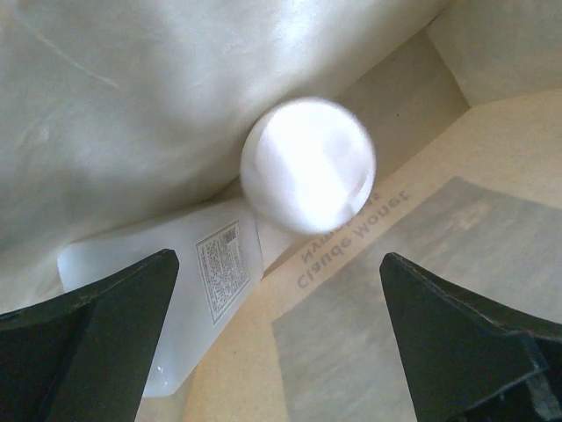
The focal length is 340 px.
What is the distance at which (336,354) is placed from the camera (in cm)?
19.2

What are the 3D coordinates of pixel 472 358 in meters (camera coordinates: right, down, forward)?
(0.043, 0.033, 0.077)

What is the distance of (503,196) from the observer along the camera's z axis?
0.610ft

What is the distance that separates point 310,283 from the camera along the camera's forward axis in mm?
254

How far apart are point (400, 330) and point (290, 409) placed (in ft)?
0.311

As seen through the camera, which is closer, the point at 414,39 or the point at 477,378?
the point at 477,378

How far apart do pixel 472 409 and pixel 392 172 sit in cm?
22.2

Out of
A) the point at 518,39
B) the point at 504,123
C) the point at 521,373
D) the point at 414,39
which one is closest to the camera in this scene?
the point at 521,373

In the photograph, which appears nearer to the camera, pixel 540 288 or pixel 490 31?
pixel 540 288

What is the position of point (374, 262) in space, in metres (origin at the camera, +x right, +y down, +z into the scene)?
(0.060, 0.031, 0.225)

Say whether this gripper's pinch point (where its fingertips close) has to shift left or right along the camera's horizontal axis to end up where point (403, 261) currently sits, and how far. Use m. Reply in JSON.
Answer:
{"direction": "right", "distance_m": 0.049}

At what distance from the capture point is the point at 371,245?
0.238m

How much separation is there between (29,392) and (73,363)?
13 millimetres

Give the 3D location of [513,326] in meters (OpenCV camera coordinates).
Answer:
(0.049, 0.023, 0.072)

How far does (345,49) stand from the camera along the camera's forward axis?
16.7 centimetres

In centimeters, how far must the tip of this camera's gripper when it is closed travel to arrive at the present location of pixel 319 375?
8.4

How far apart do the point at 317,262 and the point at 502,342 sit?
0.201m

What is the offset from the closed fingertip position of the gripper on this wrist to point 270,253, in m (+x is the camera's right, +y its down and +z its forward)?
(-0.007, 0.014, 0.147)

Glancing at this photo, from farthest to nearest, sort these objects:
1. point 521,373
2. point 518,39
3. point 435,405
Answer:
point 518,39 > point 435,405 > point 521,373

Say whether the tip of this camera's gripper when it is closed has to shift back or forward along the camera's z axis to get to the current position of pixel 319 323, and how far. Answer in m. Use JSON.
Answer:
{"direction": "forward", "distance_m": 0.070}

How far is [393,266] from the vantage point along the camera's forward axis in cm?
13.5

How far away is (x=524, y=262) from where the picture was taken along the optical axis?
153 millimetres

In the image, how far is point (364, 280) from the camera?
0.219m

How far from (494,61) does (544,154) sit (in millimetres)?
69

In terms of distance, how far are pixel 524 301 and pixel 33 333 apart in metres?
0.169

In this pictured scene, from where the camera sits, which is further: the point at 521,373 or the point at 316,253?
the point at 316,253

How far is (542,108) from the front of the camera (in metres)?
0.206
